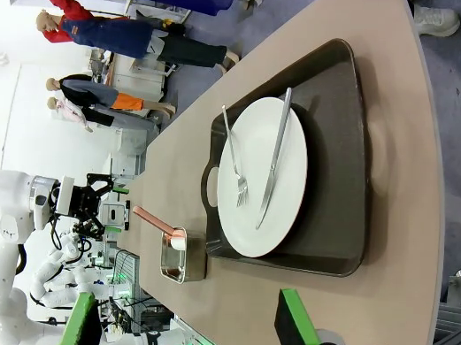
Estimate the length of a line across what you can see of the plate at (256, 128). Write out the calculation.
Real size ≈ 25.5 cm
Edge pixels: (248, 255), (275, 98)
Apparent size = √((275 − 248)² + (255 − 98)²) = 159 px
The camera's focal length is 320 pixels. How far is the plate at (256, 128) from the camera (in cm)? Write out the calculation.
Depth = focal length × real size / apparent size = 320 × 25.5 / 159 = 51.3 cm
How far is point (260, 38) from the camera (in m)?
2.098
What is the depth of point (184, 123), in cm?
93.2
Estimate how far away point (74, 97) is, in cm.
365.2
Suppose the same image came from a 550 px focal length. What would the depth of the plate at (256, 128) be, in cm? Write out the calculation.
Depth = focal length × real size / apparent size = 550 × 25.5 / 159 = 88.2 cm
